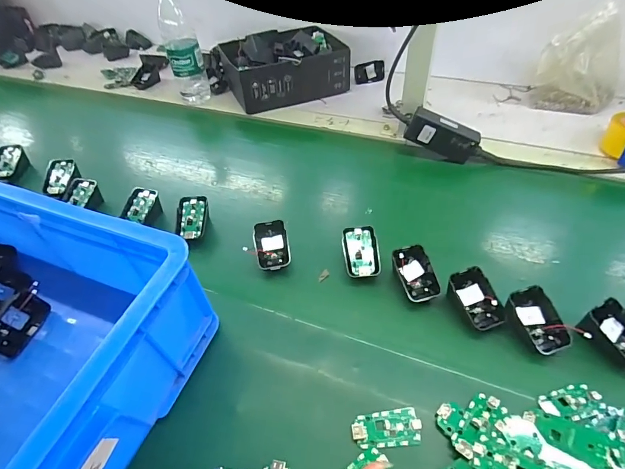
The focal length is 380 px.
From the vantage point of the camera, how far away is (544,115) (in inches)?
28.32

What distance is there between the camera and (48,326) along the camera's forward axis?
0.463m

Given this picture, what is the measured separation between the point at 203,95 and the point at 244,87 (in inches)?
5.55

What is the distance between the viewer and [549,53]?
672 millimetres

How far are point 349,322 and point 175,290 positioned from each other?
0.204 meters

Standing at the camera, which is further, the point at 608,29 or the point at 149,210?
the point at 608,29

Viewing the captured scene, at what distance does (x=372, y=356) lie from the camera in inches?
16.26

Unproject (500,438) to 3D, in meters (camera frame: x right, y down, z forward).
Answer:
(0.167, 0.181, 0.333)

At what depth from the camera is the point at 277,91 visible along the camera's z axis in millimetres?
768

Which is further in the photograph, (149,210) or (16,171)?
(16,171)

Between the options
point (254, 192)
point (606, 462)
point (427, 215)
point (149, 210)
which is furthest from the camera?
point (427, 215)

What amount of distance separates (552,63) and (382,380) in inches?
25.26

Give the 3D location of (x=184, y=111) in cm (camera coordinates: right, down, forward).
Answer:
(-30.1, -29.0, 88.4)

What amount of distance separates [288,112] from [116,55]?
650mm

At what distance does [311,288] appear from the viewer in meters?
0.482

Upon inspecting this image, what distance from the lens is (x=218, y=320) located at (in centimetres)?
43.4

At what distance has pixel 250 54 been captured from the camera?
80.2 cm

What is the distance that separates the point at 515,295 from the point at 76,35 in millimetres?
1374

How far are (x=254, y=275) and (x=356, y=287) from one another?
0.135m

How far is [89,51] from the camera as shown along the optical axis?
1.116 metres

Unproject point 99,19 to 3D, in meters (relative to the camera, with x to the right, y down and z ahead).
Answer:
(-0.648, -0.651, 1.140)

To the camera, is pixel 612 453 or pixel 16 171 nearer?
pixel 612 453

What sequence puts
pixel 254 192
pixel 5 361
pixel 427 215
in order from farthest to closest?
pixel 427 215 → pixel 254 192 → pixel 5 361
